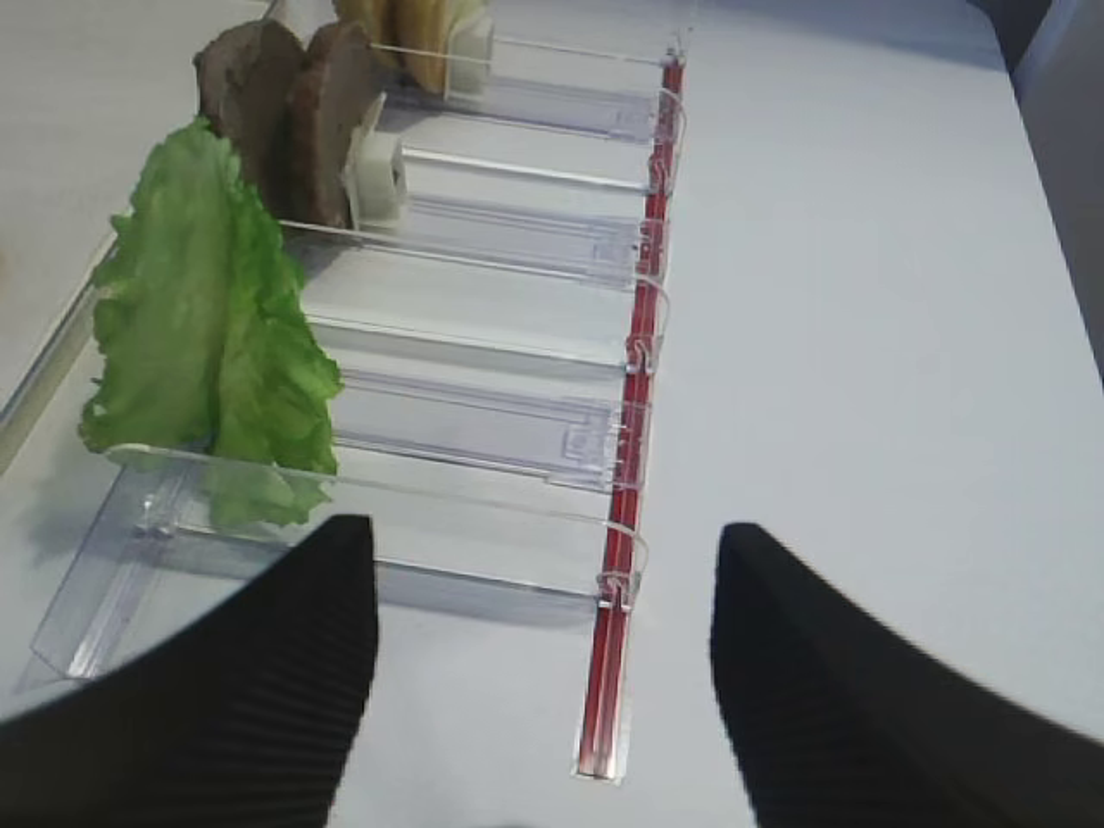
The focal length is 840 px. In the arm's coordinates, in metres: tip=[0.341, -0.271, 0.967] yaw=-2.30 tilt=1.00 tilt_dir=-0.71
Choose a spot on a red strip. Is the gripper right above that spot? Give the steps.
Red strip: pixel (633, 432)
Going straight down, the gripper lands at: (562, 787)
Gap right in the picture ≈ 0.029 m
Gap up in the picture ≈ 0.130 m
Picture right, in the arm's axes = (cos(yaw), sin(yaw)) = (cos(-2.30), sin(-2.30)) = (-0.666, -0.746)
Picture up, in the arm's axes = (-sin(yaw), cos(yaw)) = (0.746, -0.666)
Move = gap right × picture right + gap up × picture up = 0.029 × (-0.666, -0.746) + 0.130 × (0.746, -0.666) = (0.078, -0.108) m
New position = tip + move = (0.341, -0.271) + (0.078, -0.108) = (0.419, -0.379) m
Length of the move = √(0.078² + (-0.108)²) = 0.133 m
Lined up (within 0.02 m)? 0.133 ≥ 0.02, so no
